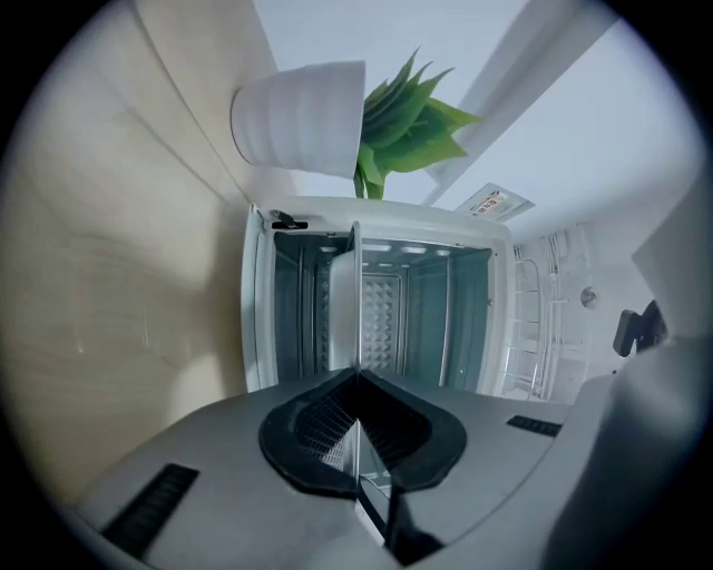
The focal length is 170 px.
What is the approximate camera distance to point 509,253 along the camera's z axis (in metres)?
0.142

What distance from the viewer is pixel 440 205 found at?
1.093m

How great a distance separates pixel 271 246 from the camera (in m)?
0.124

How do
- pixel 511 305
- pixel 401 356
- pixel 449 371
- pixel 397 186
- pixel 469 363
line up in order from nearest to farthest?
pixel 511 305, pixel 469 363, pixel 449 371, pixel 401 356, pixel 397 186

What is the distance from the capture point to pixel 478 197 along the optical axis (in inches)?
38.44

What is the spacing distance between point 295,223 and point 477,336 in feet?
0.720

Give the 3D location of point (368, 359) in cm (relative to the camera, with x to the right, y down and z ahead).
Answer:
(2.5, 17.8, 37.3)

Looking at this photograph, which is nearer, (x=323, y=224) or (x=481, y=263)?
(x=323, y=224)

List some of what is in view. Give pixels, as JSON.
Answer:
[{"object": "tray", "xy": [354, 300]}]

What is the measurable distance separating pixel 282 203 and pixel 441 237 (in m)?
0.140

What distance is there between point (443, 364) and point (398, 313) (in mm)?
187

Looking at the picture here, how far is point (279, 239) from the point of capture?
0.141 metres

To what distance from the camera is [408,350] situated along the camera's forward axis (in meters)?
0.359

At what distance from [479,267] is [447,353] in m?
0.121

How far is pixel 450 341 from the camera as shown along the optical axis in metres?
0.204

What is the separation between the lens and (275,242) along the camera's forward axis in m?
0.139

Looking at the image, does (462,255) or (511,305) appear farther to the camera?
(462,255)

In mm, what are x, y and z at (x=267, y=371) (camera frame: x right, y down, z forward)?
(-73, 72, 118)
